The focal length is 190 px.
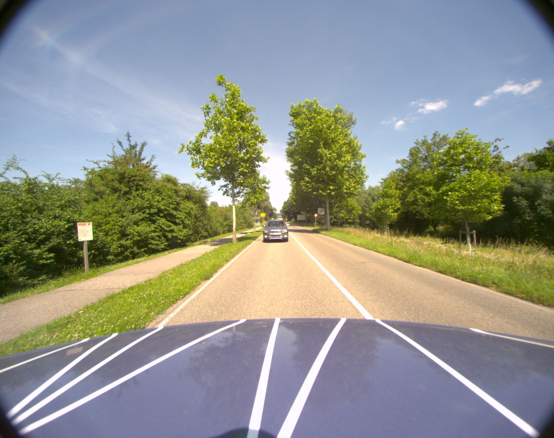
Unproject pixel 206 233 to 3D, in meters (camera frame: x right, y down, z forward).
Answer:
(-7.18, 1.23, 19.60)

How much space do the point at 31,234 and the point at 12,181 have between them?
629 cm

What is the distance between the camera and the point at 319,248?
11226mm

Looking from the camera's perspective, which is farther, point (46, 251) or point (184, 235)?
point (184, 235)

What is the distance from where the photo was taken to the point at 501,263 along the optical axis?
6.03 meters

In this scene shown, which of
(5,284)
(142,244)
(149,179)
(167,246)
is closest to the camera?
(5,284)

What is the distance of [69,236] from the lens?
6992mm

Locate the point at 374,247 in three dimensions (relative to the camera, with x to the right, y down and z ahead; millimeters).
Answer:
(4923, 1363, 9883)

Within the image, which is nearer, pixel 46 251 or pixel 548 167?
pixel 46 251

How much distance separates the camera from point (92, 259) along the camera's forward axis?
8.09m

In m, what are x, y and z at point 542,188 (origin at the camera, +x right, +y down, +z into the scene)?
(20.14, -2.50, 14.82)

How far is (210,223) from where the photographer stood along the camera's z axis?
67.6 feet

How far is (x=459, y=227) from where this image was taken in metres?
22.1

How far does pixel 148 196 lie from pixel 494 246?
28630mm

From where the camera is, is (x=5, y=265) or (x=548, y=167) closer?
(x=5, y=265)

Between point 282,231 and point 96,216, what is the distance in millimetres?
10075

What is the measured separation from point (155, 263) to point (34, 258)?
3517 mm

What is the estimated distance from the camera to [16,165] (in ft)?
21.7

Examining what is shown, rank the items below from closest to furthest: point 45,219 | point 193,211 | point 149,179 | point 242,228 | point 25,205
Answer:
point 25,205 → point 45,219 → point 149,179 → point 193,211 → point 242,228

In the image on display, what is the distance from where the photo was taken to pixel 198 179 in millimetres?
13151

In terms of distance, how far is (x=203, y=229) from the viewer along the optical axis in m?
19.1

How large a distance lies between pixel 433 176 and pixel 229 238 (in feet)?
57.0

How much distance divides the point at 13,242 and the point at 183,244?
26.2ft
